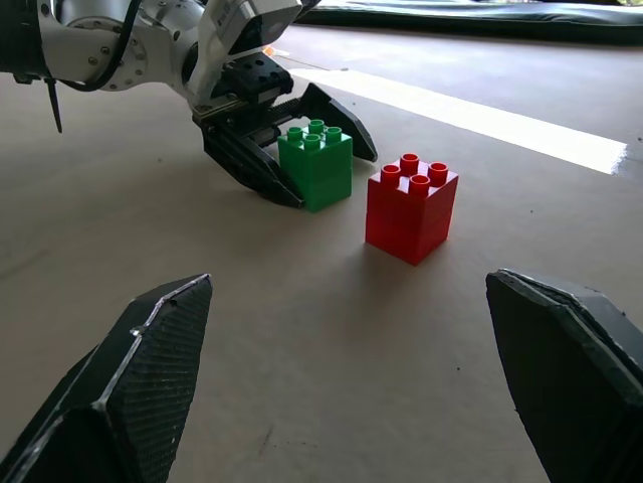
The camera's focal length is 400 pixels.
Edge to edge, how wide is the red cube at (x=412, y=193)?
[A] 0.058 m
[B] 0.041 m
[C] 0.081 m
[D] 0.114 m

B

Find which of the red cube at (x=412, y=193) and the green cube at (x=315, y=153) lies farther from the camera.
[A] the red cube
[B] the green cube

B

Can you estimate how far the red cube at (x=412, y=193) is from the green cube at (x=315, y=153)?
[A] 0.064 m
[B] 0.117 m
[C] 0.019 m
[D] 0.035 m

A

